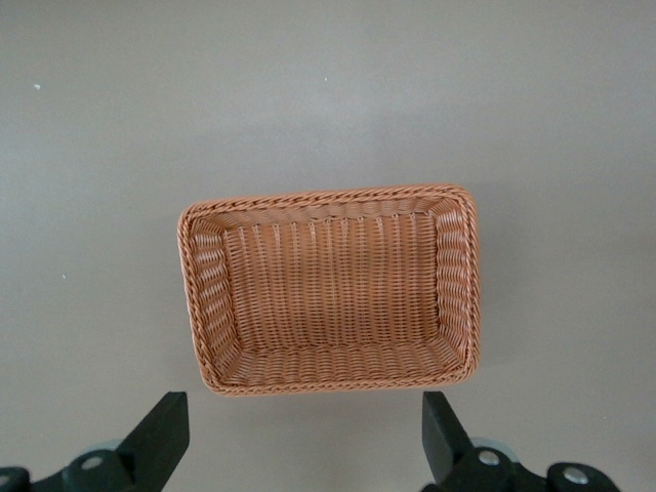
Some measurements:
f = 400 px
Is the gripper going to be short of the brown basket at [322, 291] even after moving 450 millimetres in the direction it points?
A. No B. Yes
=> A. No
